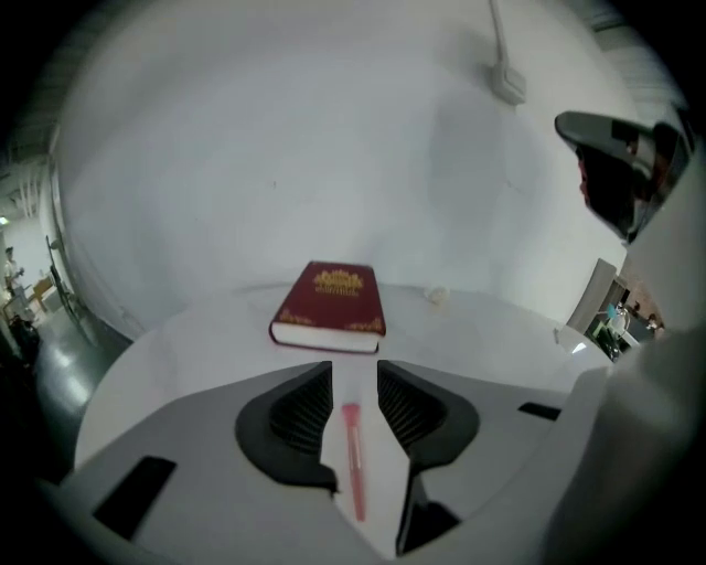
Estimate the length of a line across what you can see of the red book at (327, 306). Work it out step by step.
Real size ≈ 15.3 cm
Opposite edges: (283, 302), (382, 311)
Apparent size = √((382 − 283)² + (311 − 302)²) = 99 px
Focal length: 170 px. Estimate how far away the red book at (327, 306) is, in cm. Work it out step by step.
Distance from the camera = focal length × real size ÷ apparent size = 170 × 15.3 ÷ 99 = 26.3 cm
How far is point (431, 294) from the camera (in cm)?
40.1
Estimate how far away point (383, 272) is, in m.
0.41
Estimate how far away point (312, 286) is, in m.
0.29
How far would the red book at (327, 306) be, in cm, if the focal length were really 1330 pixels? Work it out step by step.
Distance from the camera = focal length × real size ÷ apparent size = 1330 × 15.3 ÷ 99 = 205.5 cm
